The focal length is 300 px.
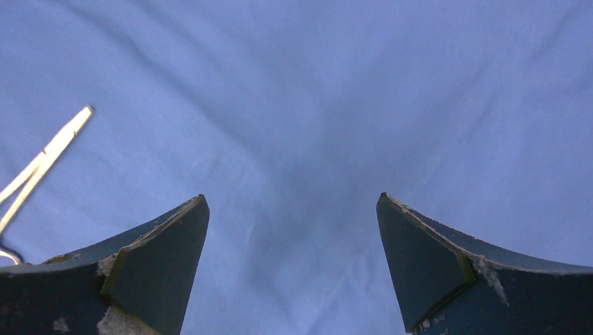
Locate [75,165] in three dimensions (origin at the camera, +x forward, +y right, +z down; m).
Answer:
(0.210, -0.154, -0.003)

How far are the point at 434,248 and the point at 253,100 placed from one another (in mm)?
173

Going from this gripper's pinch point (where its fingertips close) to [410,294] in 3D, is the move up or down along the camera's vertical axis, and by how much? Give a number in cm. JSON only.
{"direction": "down", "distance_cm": 2.8}

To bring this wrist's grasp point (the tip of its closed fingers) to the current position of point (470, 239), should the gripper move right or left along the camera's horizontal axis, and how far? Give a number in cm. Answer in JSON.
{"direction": "right", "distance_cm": 5.5}

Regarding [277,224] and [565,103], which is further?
[565,103]

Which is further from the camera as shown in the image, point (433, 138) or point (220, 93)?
point (433, 138)

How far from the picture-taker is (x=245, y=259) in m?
0.232

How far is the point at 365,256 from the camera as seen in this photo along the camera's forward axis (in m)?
0.247

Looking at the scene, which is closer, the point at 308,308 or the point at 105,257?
the point at 105,257

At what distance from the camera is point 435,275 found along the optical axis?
0.292 ft

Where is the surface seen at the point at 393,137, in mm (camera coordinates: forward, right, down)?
(246, 80, -25)

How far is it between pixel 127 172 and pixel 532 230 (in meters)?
0.345

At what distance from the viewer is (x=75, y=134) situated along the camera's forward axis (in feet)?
0.685

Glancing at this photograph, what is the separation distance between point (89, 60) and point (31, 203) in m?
0.107

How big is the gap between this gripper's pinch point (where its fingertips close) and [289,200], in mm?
86

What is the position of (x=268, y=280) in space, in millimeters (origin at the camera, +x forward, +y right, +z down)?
(236, -21, 87)

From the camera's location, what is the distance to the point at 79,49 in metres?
0.206

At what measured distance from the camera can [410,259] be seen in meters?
0.107

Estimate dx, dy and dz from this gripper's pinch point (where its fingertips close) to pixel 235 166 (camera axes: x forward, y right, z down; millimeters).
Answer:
(78, -43, -18)

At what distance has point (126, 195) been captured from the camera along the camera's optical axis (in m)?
0.216

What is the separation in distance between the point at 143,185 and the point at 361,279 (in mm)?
185

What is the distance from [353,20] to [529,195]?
21.9 centimetres

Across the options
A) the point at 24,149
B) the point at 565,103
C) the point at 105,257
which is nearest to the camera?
the point at 105,257

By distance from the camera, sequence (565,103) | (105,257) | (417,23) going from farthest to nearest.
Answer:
(565,103) > (417,23) > (105,257)

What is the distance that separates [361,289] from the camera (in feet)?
0.816

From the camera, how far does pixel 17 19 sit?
0.654 feet

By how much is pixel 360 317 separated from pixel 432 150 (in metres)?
0.152
